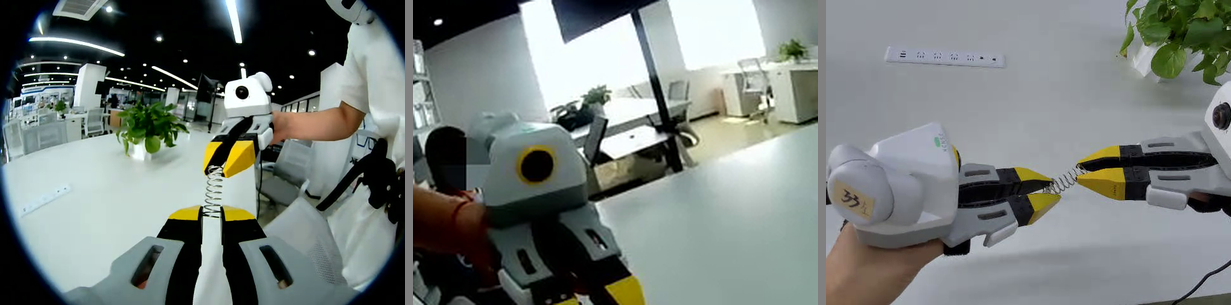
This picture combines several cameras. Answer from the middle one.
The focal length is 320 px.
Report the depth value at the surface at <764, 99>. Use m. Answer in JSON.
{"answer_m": 4.28}
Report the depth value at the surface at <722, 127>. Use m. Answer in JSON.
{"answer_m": 4.35}
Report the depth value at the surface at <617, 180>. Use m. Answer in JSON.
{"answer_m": 3.06}
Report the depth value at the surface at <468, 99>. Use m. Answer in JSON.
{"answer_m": 4.13}
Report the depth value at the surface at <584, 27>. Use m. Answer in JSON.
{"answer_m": 1.15}
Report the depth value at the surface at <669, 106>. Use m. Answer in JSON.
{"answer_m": 2.42}
